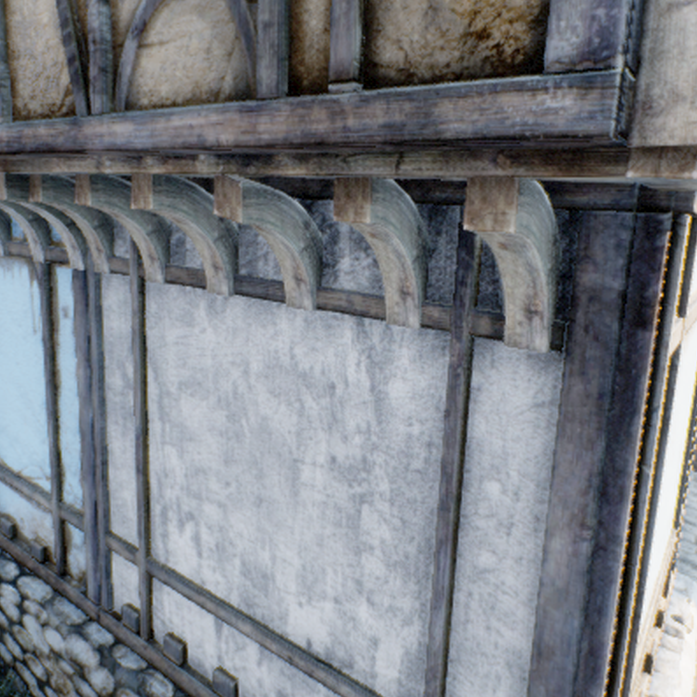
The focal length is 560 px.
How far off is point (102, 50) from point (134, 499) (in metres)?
2.57

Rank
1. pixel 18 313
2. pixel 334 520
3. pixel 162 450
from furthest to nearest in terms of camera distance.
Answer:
pixel 18 313
pixel 162 450
pixel 334 520

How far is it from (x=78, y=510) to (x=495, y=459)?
10.5 feet

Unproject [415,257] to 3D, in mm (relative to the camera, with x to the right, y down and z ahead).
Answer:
(244, -334, 1999)

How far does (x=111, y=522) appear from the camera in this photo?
381 cm

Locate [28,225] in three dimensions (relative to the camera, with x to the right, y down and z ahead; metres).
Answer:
(-2.00, -0.78, 3.61)

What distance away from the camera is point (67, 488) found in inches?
161

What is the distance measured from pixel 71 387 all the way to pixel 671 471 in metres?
3.75

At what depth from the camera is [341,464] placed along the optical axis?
8.28ft

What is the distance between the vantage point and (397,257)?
200 centimetres

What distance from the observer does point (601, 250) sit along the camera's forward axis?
1677mm

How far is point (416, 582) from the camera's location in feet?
7.82

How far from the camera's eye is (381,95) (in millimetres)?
1370

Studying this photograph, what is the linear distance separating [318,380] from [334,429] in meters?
0.23

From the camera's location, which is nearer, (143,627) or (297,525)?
(297,525)

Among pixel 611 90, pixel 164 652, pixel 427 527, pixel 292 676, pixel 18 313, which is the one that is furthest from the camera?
pixel 18 313

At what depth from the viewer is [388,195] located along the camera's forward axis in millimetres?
1796

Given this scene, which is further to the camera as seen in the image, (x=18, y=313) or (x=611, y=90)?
(x=18, y=313)

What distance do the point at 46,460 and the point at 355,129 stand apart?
3.79m

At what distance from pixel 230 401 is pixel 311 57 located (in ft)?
5.92

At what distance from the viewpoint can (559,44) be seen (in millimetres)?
1112

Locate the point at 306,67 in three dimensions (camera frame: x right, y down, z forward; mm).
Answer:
(-117, -800, 1555)

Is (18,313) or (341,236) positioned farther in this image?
(18,313)
